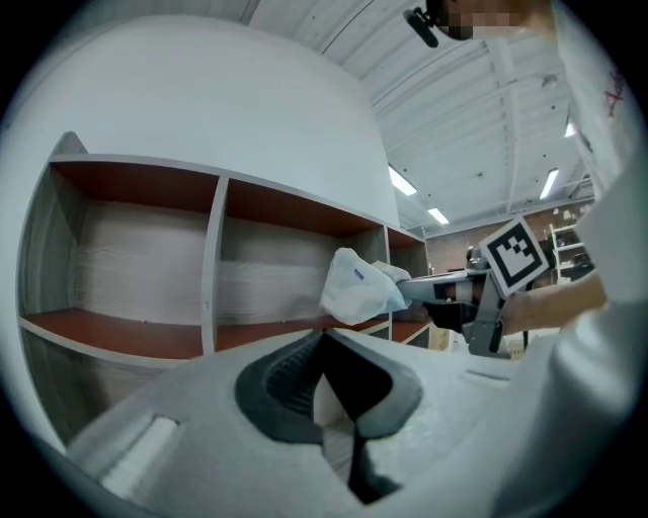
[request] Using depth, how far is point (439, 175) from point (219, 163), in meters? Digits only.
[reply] 3.226
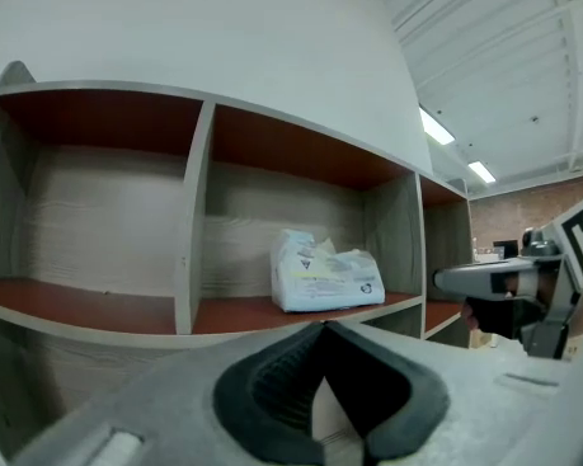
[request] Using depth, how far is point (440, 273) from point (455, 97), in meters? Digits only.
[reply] 2.649
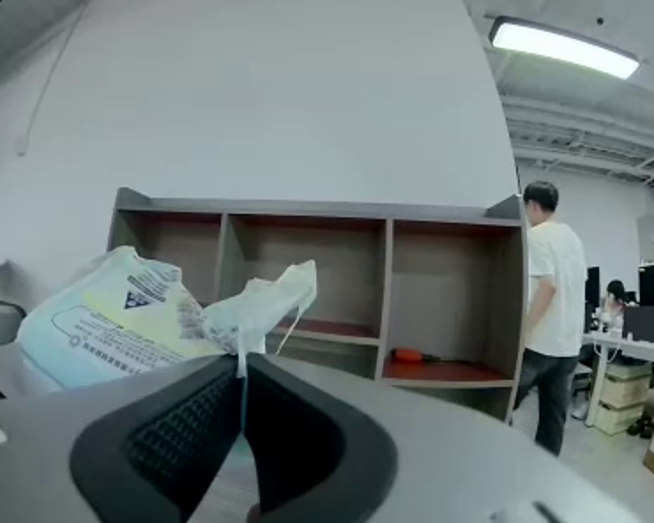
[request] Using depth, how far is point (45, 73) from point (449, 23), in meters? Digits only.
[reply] 2.002
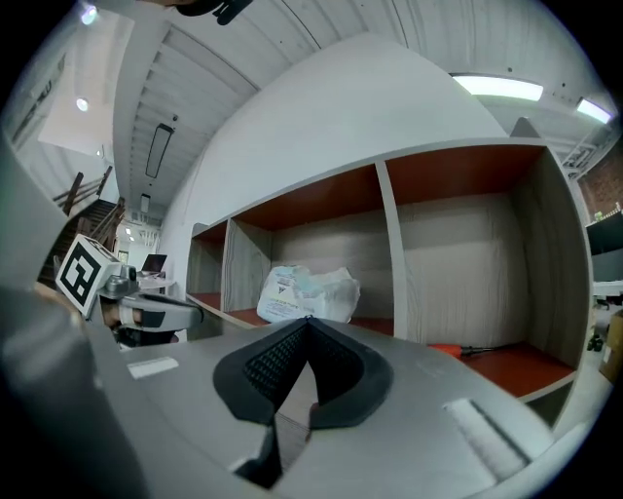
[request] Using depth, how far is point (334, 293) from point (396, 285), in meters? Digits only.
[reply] 0.093
